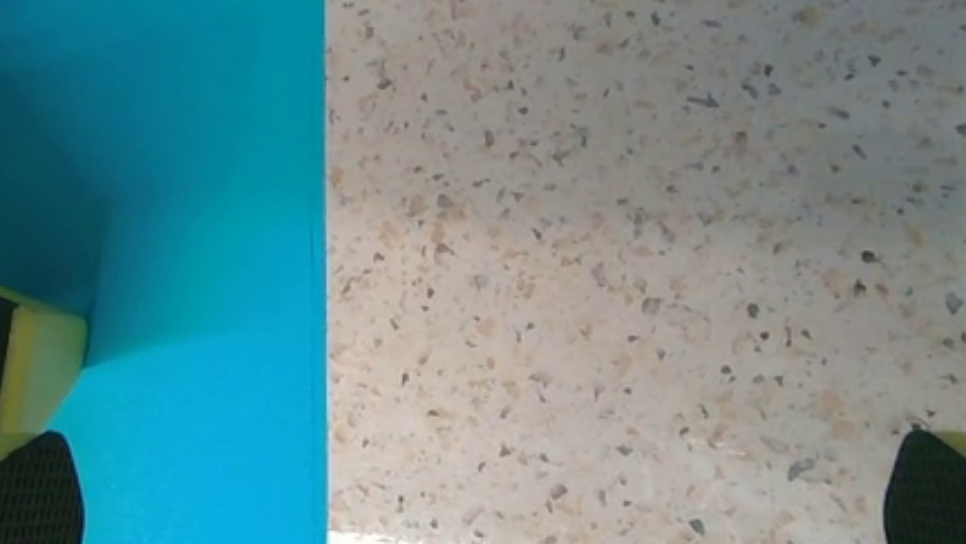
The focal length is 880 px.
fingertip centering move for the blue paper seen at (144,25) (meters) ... 0.080 left; 0.007 up
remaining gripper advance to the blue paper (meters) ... 0.133
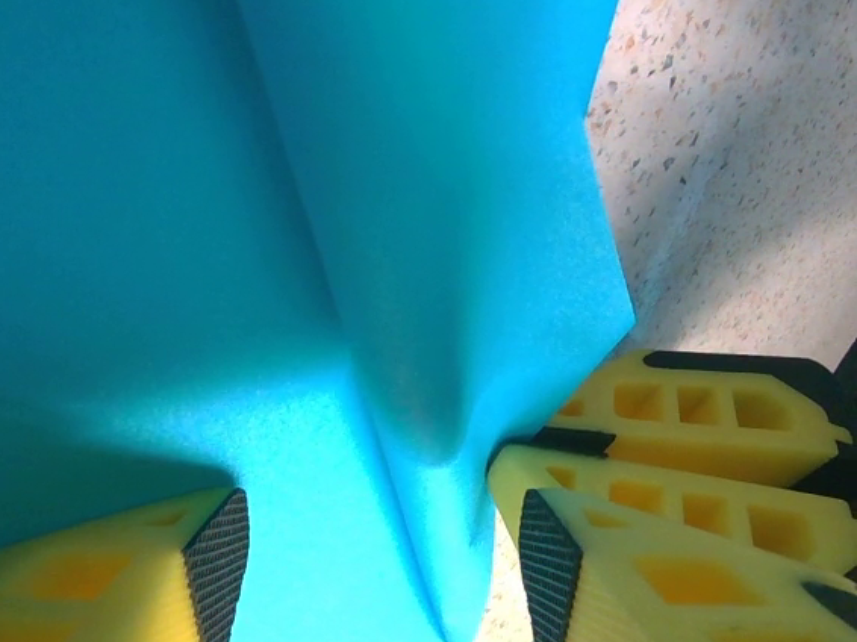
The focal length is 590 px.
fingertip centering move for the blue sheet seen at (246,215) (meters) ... 0.016 left; 0.051 up
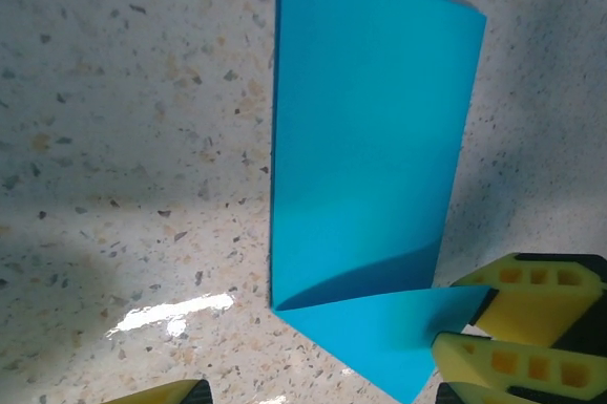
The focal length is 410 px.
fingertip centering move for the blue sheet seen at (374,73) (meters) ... 0.016 right; 0.064 up
